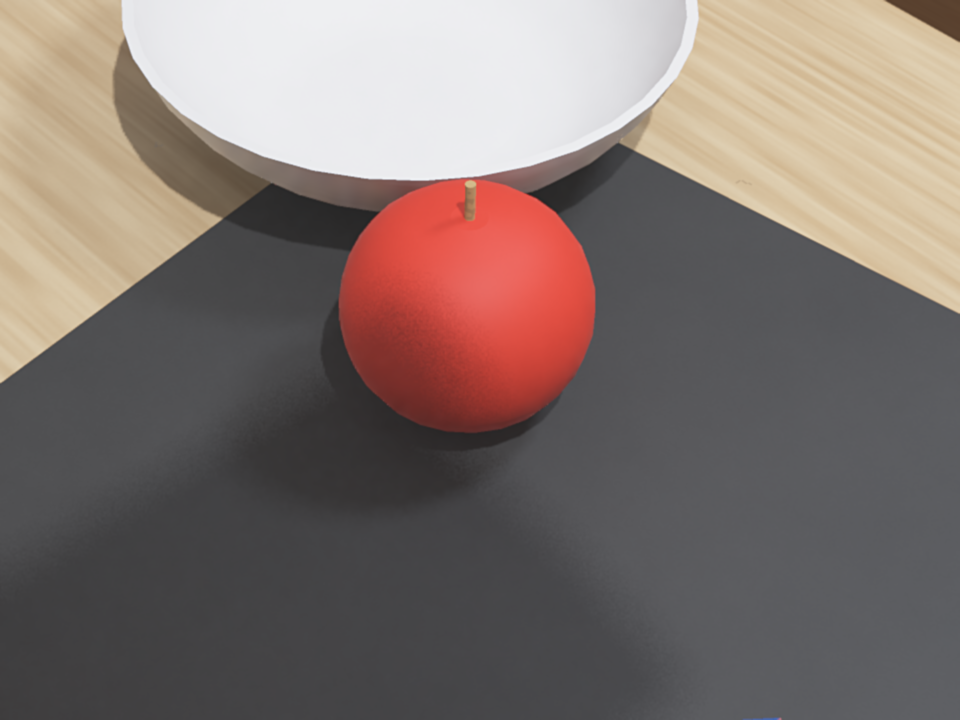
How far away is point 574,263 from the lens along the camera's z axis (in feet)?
1.484

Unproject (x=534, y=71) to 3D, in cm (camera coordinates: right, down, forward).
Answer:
(1.6, -8.5, 57.2)

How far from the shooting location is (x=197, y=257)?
0.519m

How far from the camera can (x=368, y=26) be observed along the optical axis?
1.921 ft

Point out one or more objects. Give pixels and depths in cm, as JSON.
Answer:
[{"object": "bowl", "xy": [409, 85], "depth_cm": 56.7}]

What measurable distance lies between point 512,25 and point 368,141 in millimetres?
67

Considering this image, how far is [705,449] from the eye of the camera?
0.475 m

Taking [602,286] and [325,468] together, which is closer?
[325,468]

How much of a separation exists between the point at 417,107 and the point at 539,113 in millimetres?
35

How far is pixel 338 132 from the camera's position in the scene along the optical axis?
55.1 centimetres

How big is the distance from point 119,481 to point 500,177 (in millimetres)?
120

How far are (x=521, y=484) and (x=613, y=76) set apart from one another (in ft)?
0.475

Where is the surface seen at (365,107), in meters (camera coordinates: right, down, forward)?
(-0.033, -0.073, 0.559)

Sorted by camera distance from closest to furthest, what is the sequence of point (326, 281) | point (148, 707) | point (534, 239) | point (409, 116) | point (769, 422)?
1. point (148, 707)
2. point (534, 239)
3. point (769, 422)
4. point (326, 281)
5. point (409, 116)

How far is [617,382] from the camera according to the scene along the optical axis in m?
0.490

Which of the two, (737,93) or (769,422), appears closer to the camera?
(769,422)

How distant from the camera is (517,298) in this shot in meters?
0.439

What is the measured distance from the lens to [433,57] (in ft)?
1.891
